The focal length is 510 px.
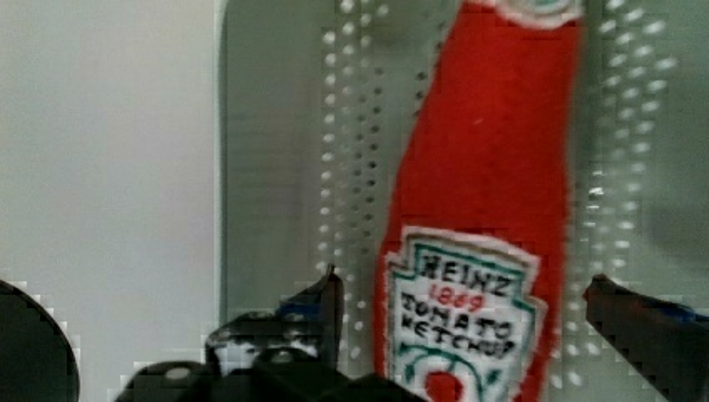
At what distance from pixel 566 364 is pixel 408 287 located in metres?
0.073

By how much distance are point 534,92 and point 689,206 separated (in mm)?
77

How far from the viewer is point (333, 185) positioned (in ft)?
0.653

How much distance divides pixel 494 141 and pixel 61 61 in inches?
6.48

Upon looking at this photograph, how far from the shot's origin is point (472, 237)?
168 mm

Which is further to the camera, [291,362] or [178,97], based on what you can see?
[178,97]

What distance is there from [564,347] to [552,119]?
9.0 centimetres

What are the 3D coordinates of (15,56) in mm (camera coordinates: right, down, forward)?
(-133, -53, 198)

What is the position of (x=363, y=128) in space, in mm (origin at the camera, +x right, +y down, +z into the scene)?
(0, -26, 197)

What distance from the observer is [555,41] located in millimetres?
164

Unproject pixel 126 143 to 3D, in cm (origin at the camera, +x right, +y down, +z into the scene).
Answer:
(-9.0, -2.0, 19.8)

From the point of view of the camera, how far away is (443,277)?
17.3 cm

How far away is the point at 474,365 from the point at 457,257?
38mm

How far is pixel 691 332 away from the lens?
120 millimetres

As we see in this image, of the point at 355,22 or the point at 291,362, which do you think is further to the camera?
the point at 355,22

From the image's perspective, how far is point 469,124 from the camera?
16.7cm

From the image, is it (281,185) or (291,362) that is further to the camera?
(281,185)

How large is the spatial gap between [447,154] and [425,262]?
37mm

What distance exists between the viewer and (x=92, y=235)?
7.71 inches

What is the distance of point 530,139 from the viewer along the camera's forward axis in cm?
16.6

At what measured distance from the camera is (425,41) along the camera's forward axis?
0.633 feet
